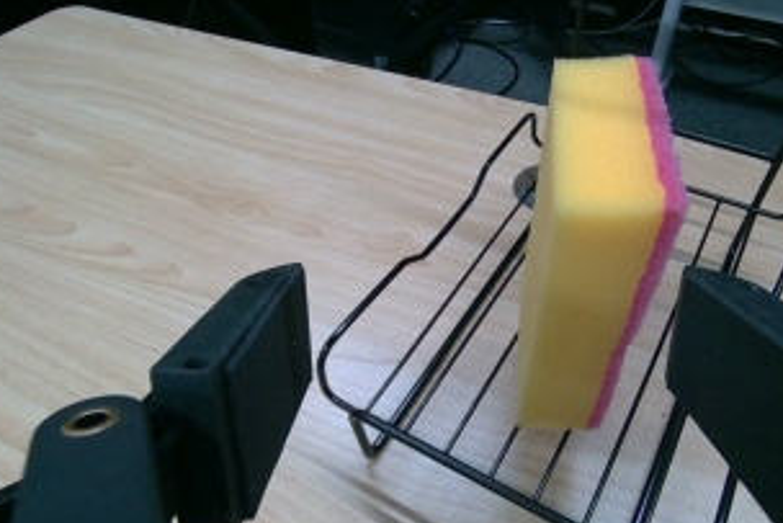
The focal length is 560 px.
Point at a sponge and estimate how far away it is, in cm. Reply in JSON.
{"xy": [611, 189], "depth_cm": 13.0}
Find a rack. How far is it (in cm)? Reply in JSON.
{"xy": [436, 405], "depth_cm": 25.3}
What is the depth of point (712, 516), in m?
0.216
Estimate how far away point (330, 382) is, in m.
0.264
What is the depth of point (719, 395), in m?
0.086
